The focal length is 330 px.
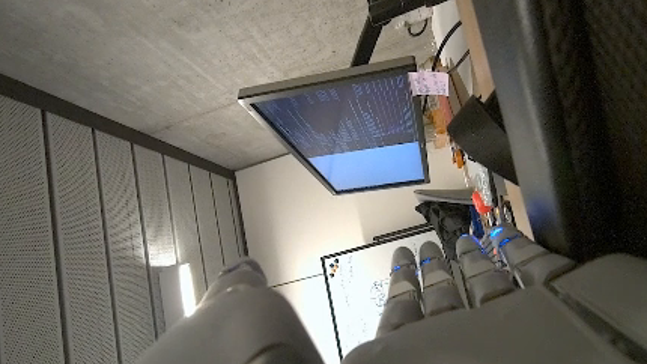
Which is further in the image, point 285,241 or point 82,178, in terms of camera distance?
point 285,241

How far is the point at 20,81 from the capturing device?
155.4 centimetres

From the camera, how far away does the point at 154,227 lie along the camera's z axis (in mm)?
1906

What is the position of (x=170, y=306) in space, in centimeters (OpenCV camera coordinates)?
(-75.4, 58.9, 178.0)

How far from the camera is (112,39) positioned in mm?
1423

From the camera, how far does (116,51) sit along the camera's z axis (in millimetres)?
1480

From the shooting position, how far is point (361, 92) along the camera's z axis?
704 millimetres

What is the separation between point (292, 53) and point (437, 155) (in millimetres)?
1144

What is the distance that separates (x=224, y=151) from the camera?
7.840 ft

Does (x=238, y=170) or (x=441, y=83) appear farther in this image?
(x=238, y=170)

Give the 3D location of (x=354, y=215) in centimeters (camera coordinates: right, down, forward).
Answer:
(23.5, 22.8, 236.0)

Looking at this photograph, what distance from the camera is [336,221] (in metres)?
2.396

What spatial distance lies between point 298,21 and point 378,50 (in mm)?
435

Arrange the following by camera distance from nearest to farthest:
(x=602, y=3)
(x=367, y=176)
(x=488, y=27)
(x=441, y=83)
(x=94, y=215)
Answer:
(x=602, y=3) → (x=488, y=27) → (x=441, y=83) → (x=367, y=176) → (x=94, y=215)

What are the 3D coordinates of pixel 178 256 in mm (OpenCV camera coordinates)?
(-789, 397, 1993)

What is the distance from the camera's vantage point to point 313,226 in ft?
8.029

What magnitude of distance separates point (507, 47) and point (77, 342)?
175.7cm

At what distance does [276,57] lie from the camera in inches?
64.41

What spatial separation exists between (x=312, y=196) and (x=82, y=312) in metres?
1.409

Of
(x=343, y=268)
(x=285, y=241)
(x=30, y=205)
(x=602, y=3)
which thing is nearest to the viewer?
(x=602, y=3)

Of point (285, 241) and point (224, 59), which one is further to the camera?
point (285, 241)

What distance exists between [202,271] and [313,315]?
2.457 feet

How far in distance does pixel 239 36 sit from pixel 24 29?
2.158 feet
